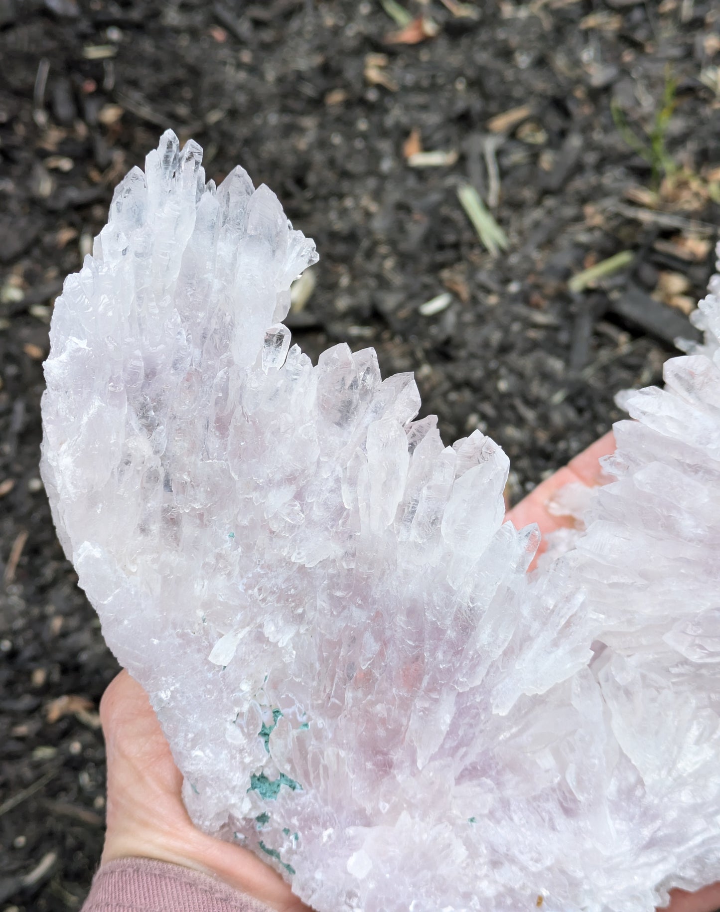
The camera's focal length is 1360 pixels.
Query: Depth estimate for the wood chip @ (414, 32), please.
a) 0.564 m b) 2.720 m c) 0.953 m d) 1.610 m
Result: a
Query: ok so the green plant sprout or the green mineral inclusion @ (271, 785), which is the big one
a) the green mineral inclusion b) the green plant sprout
Result: b
Query: How long is the wood chip @ (414, 32) from one end to the other?
a) 0.044 m b) 0.023 m
Result: b
